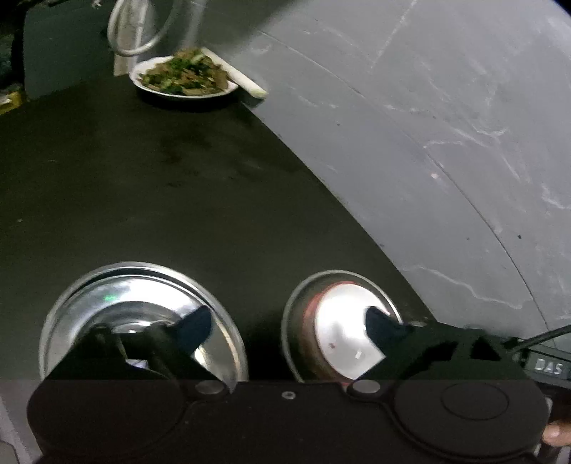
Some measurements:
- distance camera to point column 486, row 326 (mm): 284
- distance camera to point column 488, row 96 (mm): 188
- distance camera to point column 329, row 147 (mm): 361
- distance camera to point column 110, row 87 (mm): 330
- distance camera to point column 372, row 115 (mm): 296
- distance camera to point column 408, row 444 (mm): 35
